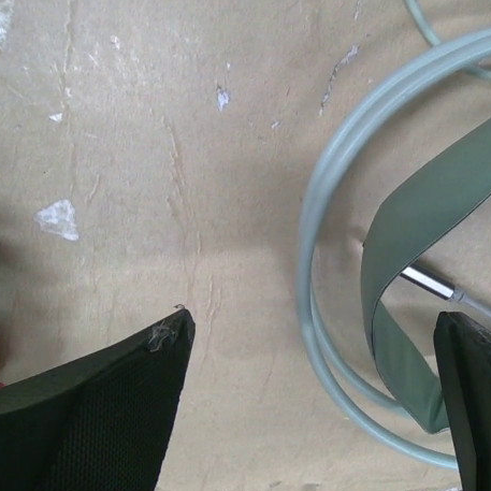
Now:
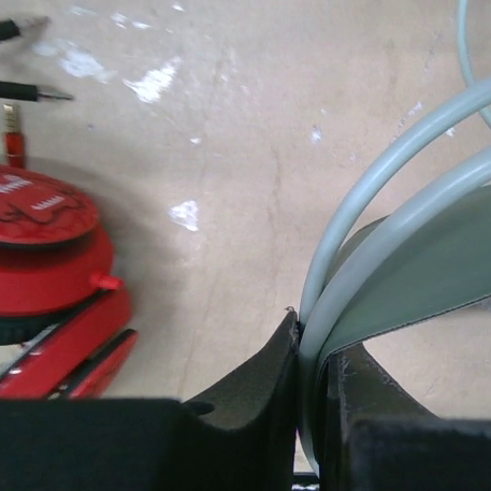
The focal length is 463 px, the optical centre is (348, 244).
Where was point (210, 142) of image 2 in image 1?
[77, 118]
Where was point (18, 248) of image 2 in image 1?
out of view
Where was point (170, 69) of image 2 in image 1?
[1, 16]
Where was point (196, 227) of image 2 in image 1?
[75, 234]
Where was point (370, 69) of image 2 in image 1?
[284, 4]
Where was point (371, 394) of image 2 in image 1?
on the gripper
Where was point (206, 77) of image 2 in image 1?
[59, 27]
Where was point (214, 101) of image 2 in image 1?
[75, 61]
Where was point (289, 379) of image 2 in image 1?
on the gripper
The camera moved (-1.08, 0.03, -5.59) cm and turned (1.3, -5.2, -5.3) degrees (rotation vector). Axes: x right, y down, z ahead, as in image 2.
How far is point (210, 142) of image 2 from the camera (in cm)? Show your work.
Same point in image 1: (77, 118)
Lens distortion: small
Corrected for the turn = (77, 118) rotated by (-1.3, 5.2, 5.3) degrees = (144, 113)
Parallax in x = 144 - 210 = -66 px
Pixels from centre = 144 - 348 = -204 px
Depth = (focal length * move right - pixels from centre * move ahead) / parallax = (463 * (-1.08) - (-204) * (-5.59)) / (-66) = (-500.04 - 1140.36) / (-66) = -1640.4 / (-66) = 24.9 cm
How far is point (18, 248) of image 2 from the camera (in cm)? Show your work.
Same point in image 1: out of view, so can't triangulate
Depth by eye ≈ 18.7 cm
